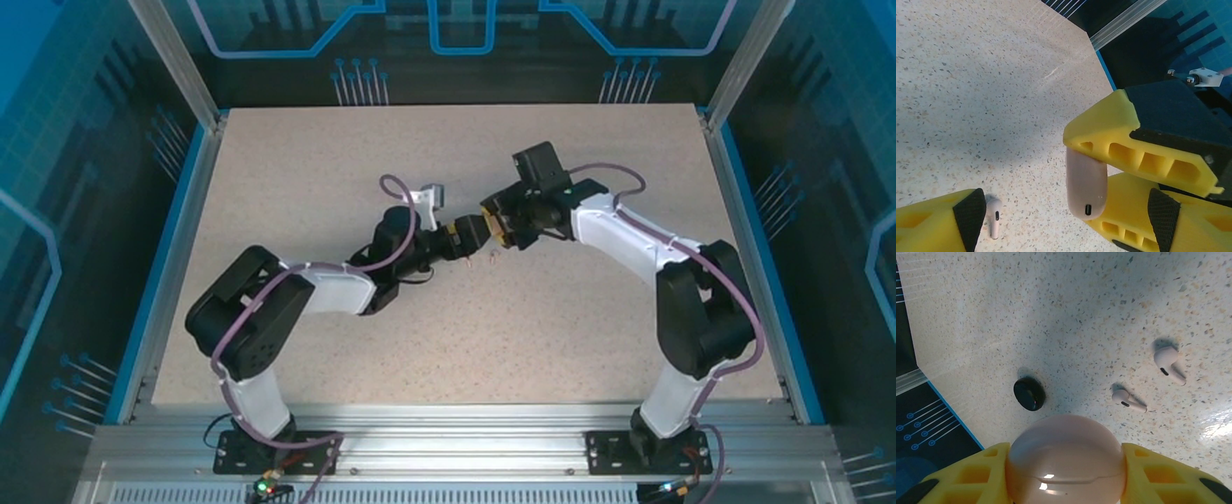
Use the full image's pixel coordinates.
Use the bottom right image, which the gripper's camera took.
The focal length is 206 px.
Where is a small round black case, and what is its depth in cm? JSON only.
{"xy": [1029, 394], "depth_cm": 26.9}
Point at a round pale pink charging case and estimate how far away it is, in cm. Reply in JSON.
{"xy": [1066, 448], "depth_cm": 6.9}
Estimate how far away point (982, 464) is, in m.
0.072
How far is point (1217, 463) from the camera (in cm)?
17.0
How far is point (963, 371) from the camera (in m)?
0.426
